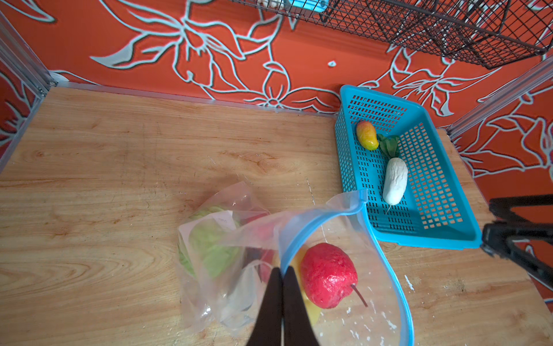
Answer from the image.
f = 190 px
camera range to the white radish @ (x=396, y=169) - 48 centimetres
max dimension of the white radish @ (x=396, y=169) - 12 centimetres
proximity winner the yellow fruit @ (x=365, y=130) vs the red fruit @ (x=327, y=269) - the red fruit
